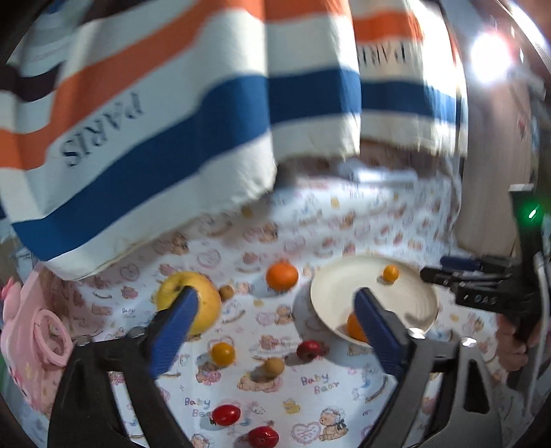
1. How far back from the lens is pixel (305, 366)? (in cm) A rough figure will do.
about 20cm
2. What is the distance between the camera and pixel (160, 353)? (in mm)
about 62mm
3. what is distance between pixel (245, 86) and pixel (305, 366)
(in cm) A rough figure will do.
about 29cm
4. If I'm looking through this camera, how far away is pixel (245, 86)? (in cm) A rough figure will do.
about 15cm
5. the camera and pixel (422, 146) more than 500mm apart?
no
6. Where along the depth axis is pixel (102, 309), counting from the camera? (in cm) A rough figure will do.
about 26cm
